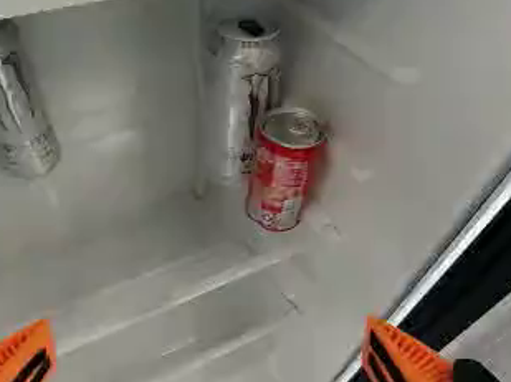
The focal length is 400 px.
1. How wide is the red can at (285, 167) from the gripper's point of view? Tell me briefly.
About 5 centimetres.
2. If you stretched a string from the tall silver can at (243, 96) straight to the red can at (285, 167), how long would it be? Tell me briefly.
Best guess: 7 centimetres.
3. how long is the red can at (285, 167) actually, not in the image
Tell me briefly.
Probably 11 centimetres.
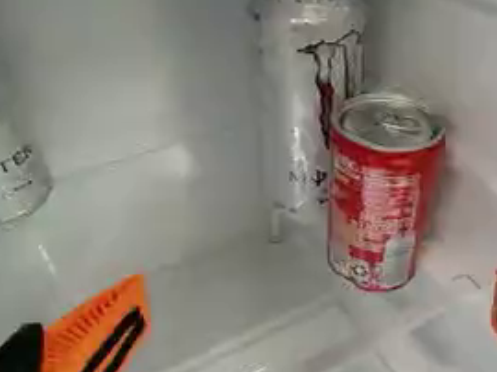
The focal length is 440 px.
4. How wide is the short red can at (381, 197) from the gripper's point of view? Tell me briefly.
About 5 centimetres.
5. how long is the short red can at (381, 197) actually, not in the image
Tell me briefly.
Probably 11 centimetres.
